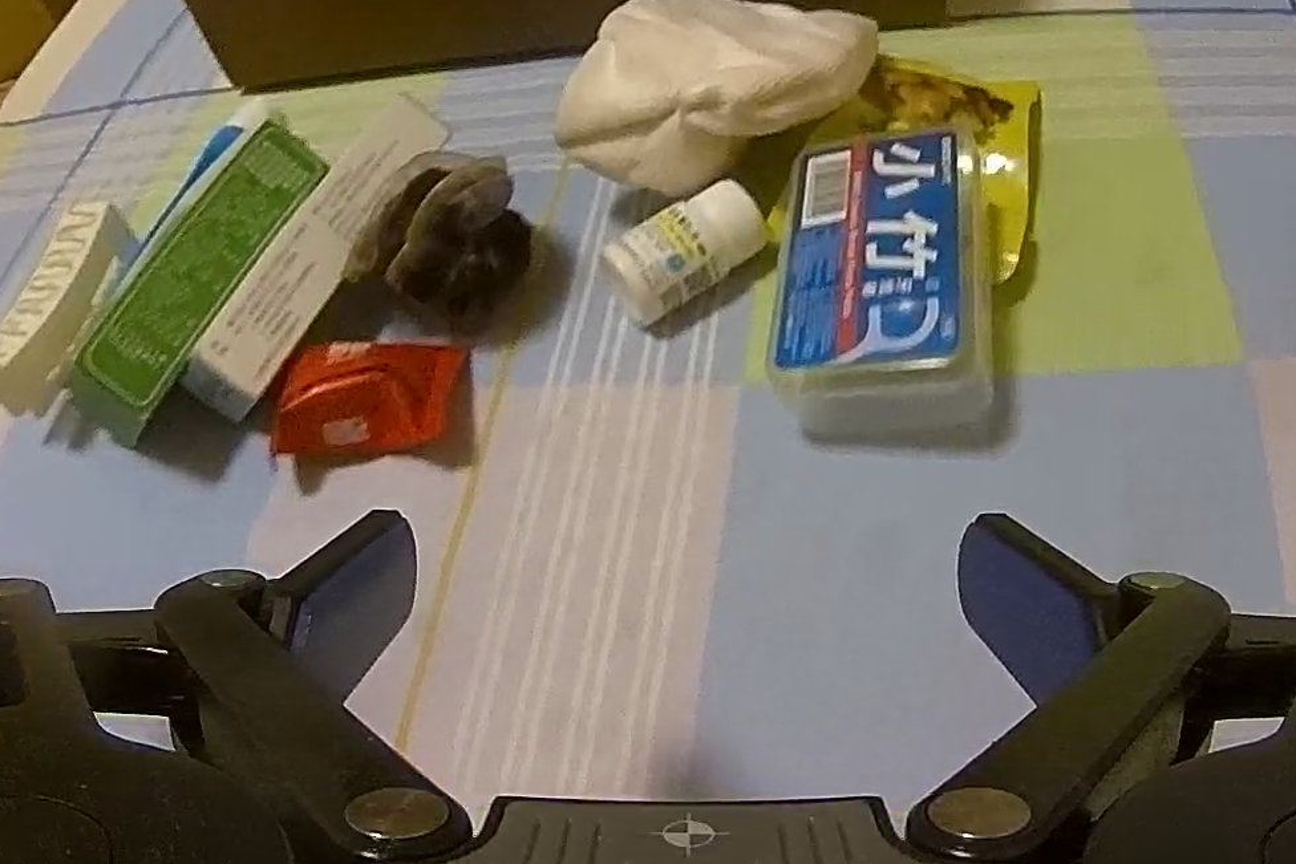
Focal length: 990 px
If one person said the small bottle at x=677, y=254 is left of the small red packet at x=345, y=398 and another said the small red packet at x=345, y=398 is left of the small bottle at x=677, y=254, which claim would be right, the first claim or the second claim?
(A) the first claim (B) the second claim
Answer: B
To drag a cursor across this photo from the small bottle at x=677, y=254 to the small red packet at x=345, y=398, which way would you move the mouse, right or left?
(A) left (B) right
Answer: A
